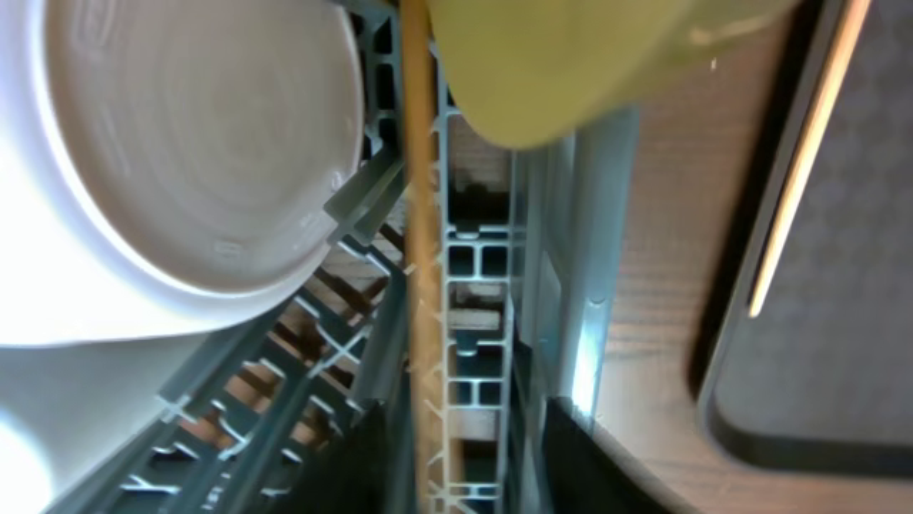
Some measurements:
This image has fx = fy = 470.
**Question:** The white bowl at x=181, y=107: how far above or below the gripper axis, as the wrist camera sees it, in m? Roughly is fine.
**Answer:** Up: 0.06 m

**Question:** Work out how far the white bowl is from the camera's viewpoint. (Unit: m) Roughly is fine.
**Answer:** About 0.08 m

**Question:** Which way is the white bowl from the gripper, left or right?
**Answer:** Left

